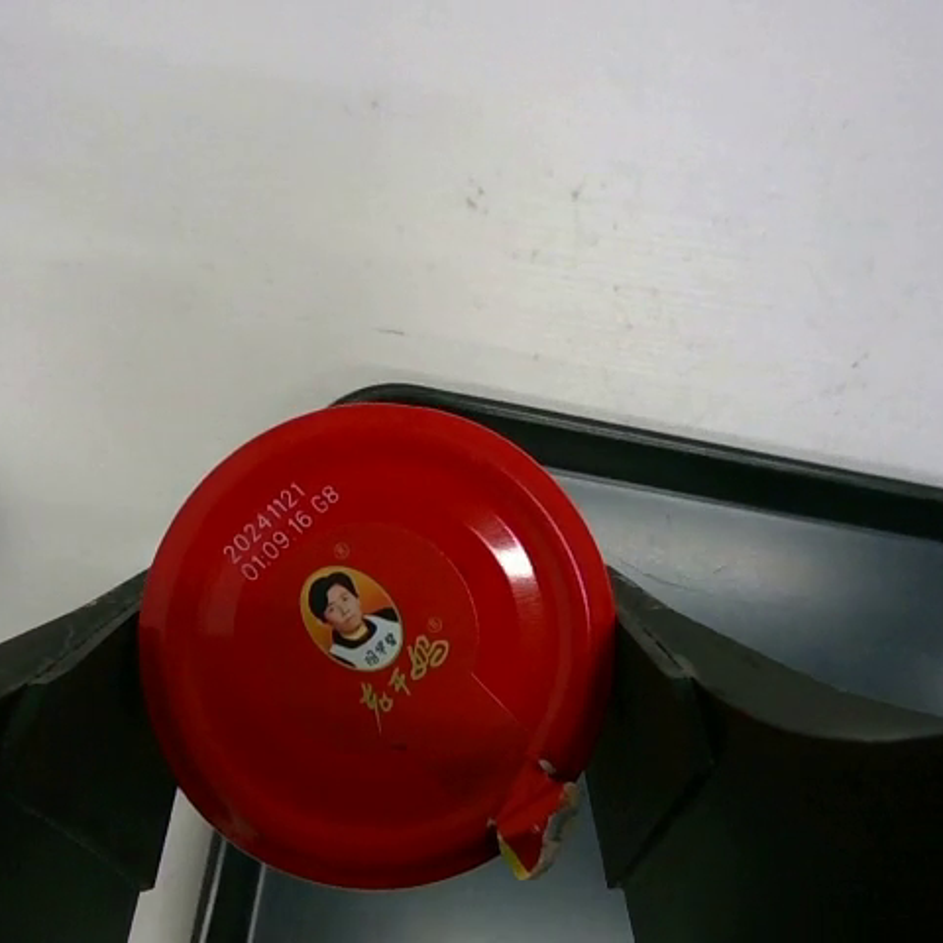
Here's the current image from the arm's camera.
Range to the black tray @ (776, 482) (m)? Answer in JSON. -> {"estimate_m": 0.284}
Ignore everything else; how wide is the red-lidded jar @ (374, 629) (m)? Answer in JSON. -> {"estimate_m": 0.058}
